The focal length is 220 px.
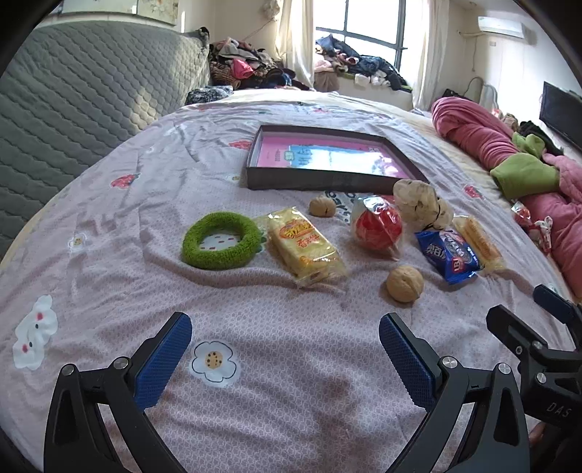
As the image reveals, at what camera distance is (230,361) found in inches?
5.40

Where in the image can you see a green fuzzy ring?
(220,240)

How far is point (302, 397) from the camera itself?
121mm

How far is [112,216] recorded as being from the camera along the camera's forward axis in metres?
0.25

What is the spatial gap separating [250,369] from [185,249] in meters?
0.12

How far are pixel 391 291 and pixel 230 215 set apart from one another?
0.18 metres

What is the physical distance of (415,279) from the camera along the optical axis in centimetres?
16.7

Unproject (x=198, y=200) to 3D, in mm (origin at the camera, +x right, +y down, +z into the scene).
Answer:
(-119, -66, 280)

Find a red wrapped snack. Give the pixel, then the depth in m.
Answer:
(378, 226), 0.193 m

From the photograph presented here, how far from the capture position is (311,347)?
5.75 inches

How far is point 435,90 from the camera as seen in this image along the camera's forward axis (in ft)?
6.52

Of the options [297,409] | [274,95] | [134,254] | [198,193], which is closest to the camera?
[297,409]

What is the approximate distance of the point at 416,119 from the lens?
1.03 meters

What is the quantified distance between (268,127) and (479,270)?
486 mm

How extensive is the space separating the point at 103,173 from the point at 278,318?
0.47 m

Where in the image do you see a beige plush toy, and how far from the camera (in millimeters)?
(421, 207), 237 millimeters

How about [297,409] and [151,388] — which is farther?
[297,409]

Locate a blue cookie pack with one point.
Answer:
[448,255]

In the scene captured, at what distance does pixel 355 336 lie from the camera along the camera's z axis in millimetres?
152

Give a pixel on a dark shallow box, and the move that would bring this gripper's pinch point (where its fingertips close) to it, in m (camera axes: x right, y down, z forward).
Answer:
[254, 183], offset (-0.048, -0.131, 0.185)

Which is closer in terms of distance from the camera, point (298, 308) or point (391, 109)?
point (298, 308)

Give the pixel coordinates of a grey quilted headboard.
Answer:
[79,98]

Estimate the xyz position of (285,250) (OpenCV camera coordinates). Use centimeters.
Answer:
(-0.2, 0.1, 19.9)
